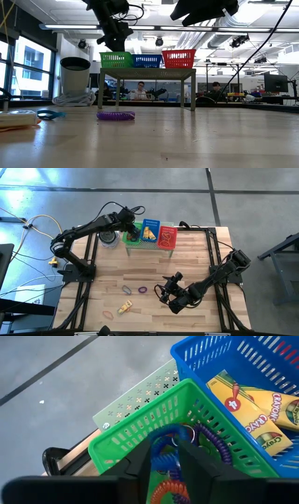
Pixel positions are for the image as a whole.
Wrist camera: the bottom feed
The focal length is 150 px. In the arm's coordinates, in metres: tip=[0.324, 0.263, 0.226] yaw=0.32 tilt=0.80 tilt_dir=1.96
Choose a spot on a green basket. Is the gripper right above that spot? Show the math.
Green basket: pixel (141, 424)
Where the gripper would land: (164, 456)
Gap right in the image ≈ -0.021 m
Gap up in the image ≈ 0.028 m
Image right, in the arm's axes = (cos(yaw), sin(yaw)) = (cos(0.32), sin(0.32)) = (0.949, 0.315)
Image up, in the arm's axes = (-sin(yaw), cos(yaw)) = (-0.315, 0.949)
Move = gap right · image right + gap up · image up = -0.021 · (0.949, 0.315) + 0.028 · (-0.315, 0.949) = (-0.029, 0.020) m
Target = tip + move = (0.324, 0.263) + (-0.029, 0.020) = (0.295, 0.283) m
Length of the move = √((-0.029)² + 0.020²) = 0.035 m
Lined up (within 0.02 m)? 0.035 ≥ 0.02, so no
